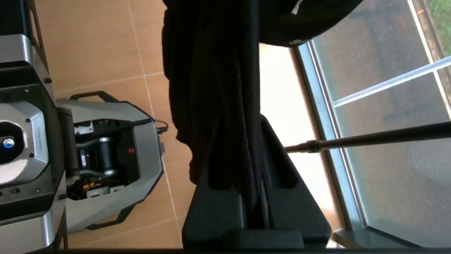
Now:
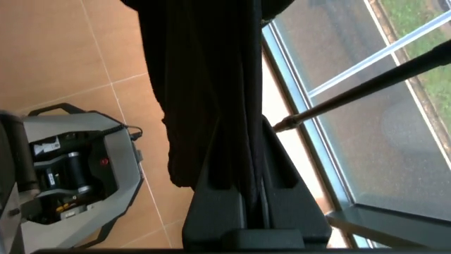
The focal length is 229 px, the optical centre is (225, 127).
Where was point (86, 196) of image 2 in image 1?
[110, 178]
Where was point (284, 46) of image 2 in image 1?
[317, 58]
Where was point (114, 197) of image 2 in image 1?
[135, 184]
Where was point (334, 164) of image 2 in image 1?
[351, 183]
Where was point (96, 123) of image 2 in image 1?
[127, 114]
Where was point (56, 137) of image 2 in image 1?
[91, 121]
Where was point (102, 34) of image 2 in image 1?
[142, 27]
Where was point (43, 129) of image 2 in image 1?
[80, 113]
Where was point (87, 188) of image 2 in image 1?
[113, 172]
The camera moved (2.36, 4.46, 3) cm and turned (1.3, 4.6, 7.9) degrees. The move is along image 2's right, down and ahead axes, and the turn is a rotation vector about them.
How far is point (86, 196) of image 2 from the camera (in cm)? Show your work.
Match in image 1: (110, 178)
Lens distortion: small
Without the rotation = (110, 178) rotated by (-1.3, -4.6, -7.9) degrees = (94, 203)
Shift in x = 94 - 86 = 8 px, too small to triangulate
Depth ≈ 96.5 cm
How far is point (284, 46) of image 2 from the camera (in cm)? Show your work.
Match in image 1: (317, 58)
Lens distortion: small
Without the rotation = (317, 58) rotated by (-1.3, -4.6, -7.9) degrees = (286, 55)
Shift in y = 55 - 46 = 9 px, too small to triangulate
Depth ≈ 146.9 cm
